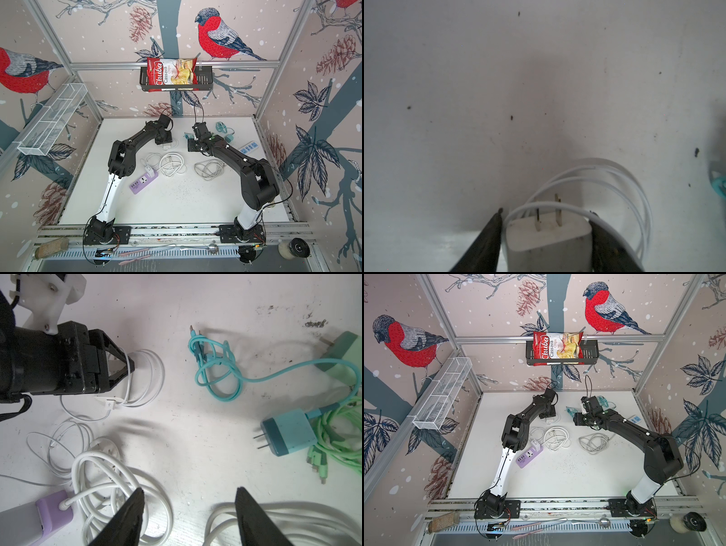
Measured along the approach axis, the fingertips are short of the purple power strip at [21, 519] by 60 mm.
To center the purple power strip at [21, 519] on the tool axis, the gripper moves 225 mm left and 128 mm down.
